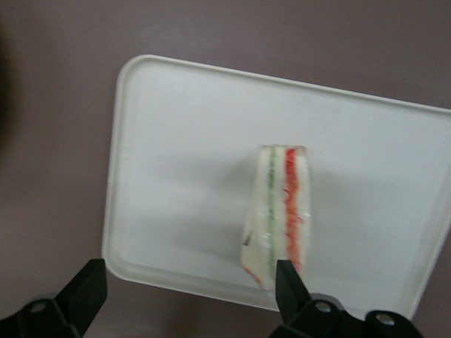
From the end effector fingertips to the flat cream-beige rectangular tray at (x=190, y=159) it is 17.6 centimeters.
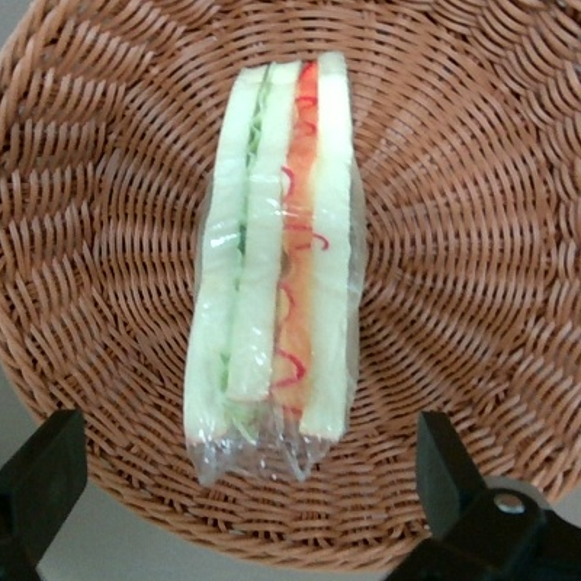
From the end effector fingertips to the basket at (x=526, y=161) it is 16.6 centimeters.
